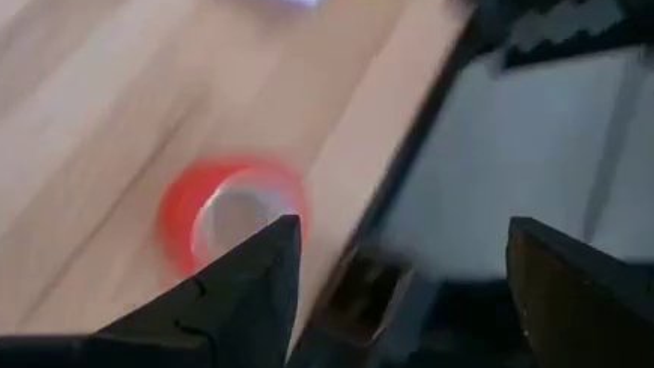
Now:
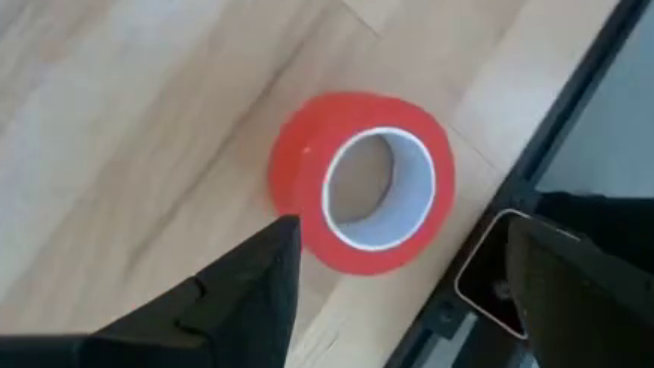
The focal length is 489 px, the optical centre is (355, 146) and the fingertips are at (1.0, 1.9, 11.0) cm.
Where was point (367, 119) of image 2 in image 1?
[239, 174]
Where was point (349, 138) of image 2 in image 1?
[225, 189]
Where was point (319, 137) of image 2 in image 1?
[200, 190]
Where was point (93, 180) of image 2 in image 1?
out of view
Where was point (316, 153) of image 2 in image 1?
[199, 202]
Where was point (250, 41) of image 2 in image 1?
[138, 122]
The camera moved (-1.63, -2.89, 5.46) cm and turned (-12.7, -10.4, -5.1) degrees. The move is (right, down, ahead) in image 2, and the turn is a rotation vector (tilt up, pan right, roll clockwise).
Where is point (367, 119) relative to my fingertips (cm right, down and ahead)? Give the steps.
Same point in image 1: (239, 174)
Lens distortion: small
Without the rotation = (239, 174) rotated by (12.7, 10.4, 5.1) degrees = (332, 59)
Shift in y = 59 - 119 = -60 px
Pixels from centre = 59 - 146 = -87 px
Depth = (focal length * move down - pixels from centre * move ahead) / shift = (489 * (-2.89) - (-87) * 5.46) / (-60) = (-1413.21 - (-475.02)) / (-60) = -938.19 / (-60) = 15.6 cm
Right of the camera = (x - centre x) * depth / focal length = (367 - 355) * 15.6 / 489 = 0.4 cm
Down from the camera = (y - centre y) * depth / focal length = (119 - 146) * 15.6 / 489 = -0.9 cm
From the fingertips = (right, down, depth) - fingertips = (0.4, -0.9, 15.6) - (1.0, 1.9, 11.0) = (-0.6, -2.8, 4.6) cm
Would the fingertips close on that exact spot? no
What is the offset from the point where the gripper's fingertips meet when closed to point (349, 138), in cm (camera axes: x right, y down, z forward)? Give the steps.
Same point in image 1: (225, 189)
Lens distortion: small
Without the rotation = (225, 189) rotated by (12.7, 10.4, 5.1) degrees = (318, 73)
Shift in y = 73 - 138 = -65 px
Pixels from centre = 73 - 146 = -73 px
Depth = (focal length * move down - pixels from centre * move ahead) / shift = (489 * (-2.89) - (-73) * 5.46) / (-65) = (-1413.21 - (-398.58)) / (-65) = -1014.63 / (-65) = 15.6 cm
Right of the camera = (x - centre x) * depth / focal length = (349 - 355) * 15.6 / 489 = -0.2 cm
Down from the camera = (y - centre y) * depth / focal length = (138 - 146) * 15.6 / 489 = -0.3 cm
From the fingertips = (right, down, depth) - fingertips = (-0.2, -0.3, 15.6) - (1.0, 1.9, 11.0) = (-1.2, -2.2, 4.6) cm
Would the fingertips close on that exact spot? no
